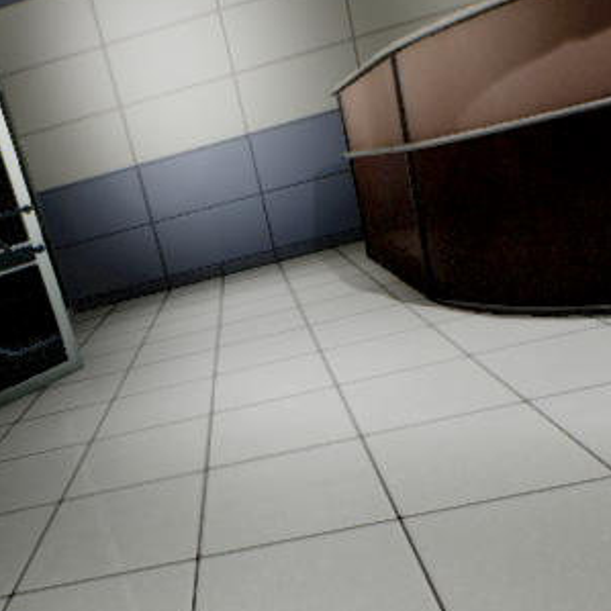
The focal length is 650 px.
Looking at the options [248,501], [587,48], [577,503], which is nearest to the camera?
[577,503]

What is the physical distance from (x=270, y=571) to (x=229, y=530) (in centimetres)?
24

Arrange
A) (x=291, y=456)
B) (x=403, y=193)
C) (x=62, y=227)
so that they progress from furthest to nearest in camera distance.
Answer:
1. (x=62, y=227)
2. (x=403, y=193)
3. (x=291, y=456)

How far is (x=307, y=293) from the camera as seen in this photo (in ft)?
14.3

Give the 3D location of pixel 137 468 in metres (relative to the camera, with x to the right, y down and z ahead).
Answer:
(-0.58, 0.57, 2.15)

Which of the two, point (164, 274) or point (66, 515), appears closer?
point (66, 515)

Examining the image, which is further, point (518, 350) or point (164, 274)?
point (164, 274)

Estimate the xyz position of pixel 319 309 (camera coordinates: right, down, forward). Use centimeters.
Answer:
(6, 4, 384)

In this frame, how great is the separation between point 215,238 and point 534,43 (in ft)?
12.0

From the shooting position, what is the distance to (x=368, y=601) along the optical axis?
4.31 feet

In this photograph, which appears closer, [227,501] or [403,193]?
[227,501]

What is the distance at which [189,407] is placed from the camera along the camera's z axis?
266 cm

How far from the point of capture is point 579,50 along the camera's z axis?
8.28 ft

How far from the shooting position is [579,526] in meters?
1.46

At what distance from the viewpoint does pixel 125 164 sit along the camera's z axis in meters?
5.66

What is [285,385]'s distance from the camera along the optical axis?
2693 millimetres

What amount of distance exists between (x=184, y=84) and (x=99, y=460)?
4102 millimetres

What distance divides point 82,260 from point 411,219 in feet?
11.1

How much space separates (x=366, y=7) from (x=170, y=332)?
3238 millimetres

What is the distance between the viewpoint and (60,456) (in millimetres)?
2405

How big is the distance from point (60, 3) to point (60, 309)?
124 inches

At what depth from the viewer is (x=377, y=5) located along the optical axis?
5665mm

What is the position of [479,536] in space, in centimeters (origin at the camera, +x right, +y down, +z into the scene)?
(37, 51, 147)
